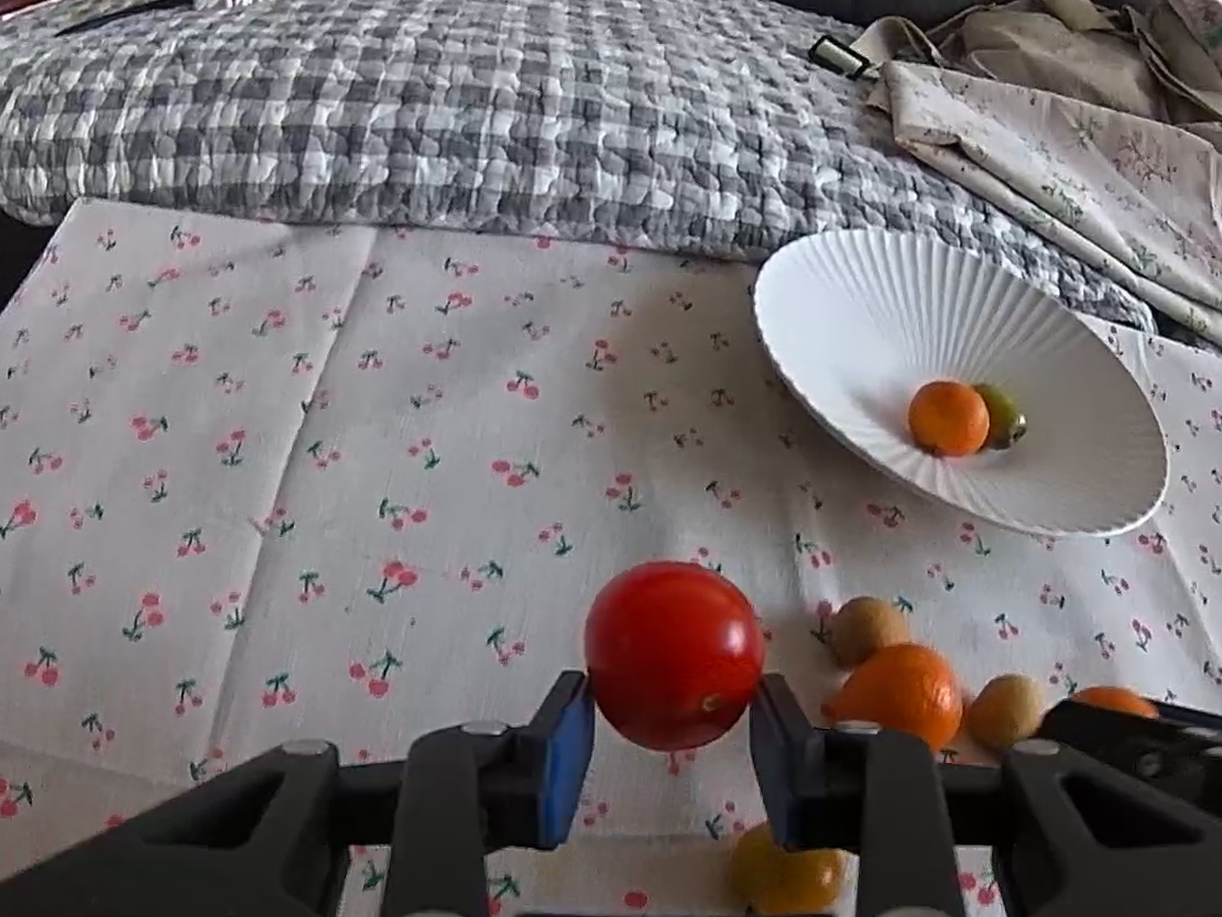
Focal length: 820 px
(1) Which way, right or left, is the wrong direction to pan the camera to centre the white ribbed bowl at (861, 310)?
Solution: left
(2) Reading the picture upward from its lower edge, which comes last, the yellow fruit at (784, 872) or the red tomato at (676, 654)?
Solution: the red tomato
